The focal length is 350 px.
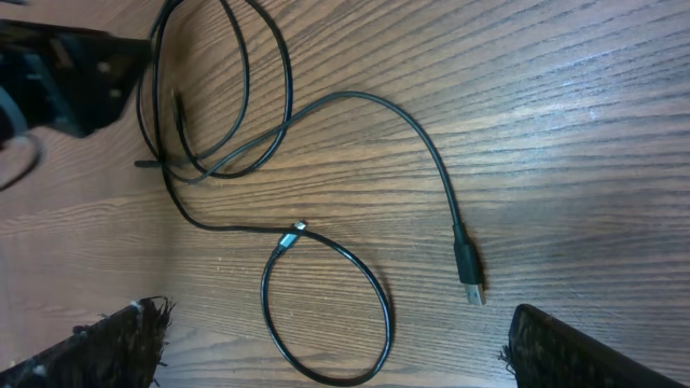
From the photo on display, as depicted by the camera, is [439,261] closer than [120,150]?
Yes

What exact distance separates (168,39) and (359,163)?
26.2 centimetres

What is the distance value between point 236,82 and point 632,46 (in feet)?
0.915

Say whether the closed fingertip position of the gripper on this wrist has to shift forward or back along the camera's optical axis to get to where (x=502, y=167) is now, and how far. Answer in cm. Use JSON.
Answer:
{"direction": "forward", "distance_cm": 10.9}

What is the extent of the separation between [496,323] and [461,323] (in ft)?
0.070

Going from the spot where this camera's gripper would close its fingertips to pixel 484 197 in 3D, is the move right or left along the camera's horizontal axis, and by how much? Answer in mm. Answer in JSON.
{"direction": "right", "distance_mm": 86}

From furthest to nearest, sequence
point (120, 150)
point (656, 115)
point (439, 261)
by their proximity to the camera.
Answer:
point (120, 150), point (439, 261), point (656, 115)

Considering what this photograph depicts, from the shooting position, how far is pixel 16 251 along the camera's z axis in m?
0.687

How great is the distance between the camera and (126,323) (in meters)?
0.078

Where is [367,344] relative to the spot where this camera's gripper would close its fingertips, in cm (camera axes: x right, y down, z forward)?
(1.9, 8.1, 17.0)

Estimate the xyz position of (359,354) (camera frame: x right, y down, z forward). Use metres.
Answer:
(0.014, 0.125, 0.270)

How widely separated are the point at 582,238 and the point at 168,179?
1.240 ft

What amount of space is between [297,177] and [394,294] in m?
0.119

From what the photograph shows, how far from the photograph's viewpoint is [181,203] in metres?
0.376

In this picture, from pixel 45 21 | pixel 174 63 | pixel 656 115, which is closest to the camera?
pixel 656 115

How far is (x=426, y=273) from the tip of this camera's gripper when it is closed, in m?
0.152

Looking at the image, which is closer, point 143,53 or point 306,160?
point 306,160

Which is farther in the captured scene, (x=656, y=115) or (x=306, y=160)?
(x=306, y=160)

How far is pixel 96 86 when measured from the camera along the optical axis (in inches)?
10.21

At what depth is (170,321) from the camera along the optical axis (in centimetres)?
41.0

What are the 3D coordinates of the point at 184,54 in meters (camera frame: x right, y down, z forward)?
(-0.158, -0.139, 0.351)

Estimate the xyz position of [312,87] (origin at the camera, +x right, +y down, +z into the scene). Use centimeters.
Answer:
(-2.3, -8.1, 27.1)

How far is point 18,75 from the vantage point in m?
0.230

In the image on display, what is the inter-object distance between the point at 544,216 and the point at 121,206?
470 mm

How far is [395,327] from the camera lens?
25.1cm

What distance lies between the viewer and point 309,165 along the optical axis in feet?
0.915

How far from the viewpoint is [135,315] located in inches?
3.20
